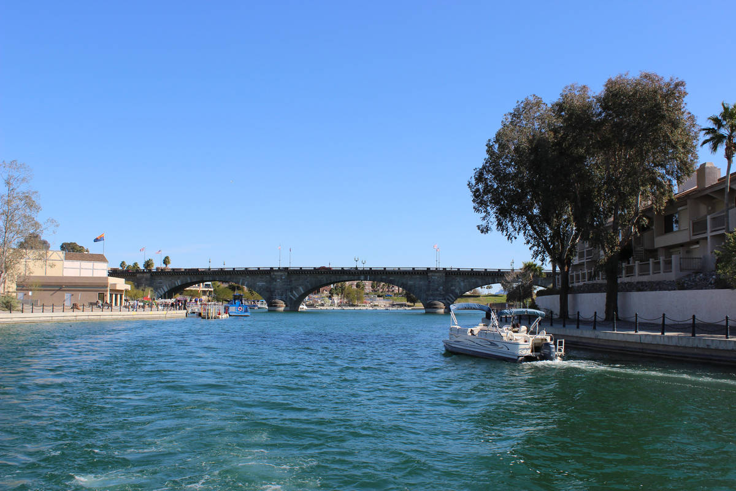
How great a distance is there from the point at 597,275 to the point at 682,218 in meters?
10.3

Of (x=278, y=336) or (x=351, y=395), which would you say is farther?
(x=278, y=336)

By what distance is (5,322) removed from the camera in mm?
49094

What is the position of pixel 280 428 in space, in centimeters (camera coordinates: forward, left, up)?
(1462, 236, -494)

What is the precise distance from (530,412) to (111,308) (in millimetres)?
67758

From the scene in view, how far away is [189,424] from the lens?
14.9 m

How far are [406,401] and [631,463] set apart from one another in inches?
321

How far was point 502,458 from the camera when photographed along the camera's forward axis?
12.3 m

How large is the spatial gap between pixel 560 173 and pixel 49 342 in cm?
3602

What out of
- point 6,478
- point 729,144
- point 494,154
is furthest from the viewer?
point 494,154

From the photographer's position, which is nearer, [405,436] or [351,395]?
[405,436]

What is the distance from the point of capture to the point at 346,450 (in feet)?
41.6

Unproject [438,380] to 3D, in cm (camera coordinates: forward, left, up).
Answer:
(2331, -305, -582)

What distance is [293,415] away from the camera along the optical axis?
1614 centimetres

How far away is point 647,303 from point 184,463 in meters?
34.4

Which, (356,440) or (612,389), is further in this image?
(612,389)

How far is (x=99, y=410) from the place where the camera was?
16.5 metres

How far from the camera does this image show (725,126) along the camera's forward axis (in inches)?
1476

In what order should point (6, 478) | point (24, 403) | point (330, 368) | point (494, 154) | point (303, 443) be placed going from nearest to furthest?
point (6, 478), point (303, 443), point (24, 403), point (330, 368), point (494, 154)

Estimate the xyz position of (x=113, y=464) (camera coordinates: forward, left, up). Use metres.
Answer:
(11.44, 5.38, -4.61)

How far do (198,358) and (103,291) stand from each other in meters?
56.7

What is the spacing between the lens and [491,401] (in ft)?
61.2

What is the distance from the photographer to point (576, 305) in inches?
1941
